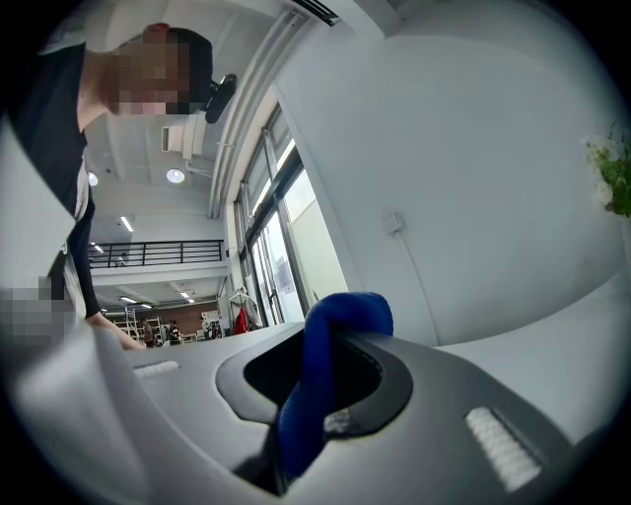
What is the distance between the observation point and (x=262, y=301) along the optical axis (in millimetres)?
2740

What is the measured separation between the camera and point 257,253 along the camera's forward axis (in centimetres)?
274.0

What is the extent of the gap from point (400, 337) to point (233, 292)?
4205 mm

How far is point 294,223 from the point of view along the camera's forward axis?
1.78 m

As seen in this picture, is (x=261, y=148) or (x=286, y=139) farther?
(x=261, y=148)

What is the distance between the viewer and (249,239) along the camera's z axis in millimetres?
2896

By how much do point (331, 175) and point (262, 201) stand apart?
5.548 feet

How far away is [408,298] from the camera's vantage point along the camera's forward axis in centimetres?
57.3

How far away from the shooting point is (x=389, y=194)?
61.6cm

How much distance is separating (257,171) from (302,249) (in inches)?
99.29

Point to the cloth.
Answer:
[316, 359]

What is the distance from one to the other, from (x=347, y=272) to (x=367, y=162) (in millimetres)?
593

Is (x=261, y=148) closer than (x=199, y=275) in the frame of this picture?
Yes

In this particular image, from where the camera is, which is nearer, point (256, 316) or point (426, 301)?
point (426, 301)

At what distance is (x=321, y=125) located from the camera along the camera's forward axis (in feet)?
2.94

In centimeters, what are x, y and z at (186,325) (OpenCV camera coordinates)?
(-598.3, 344.9, 506.1)

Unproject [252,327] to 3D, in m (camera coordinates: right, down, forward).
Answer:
(-1.272, 1.510, 2.579)

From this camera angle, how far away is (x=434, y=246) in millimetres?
495
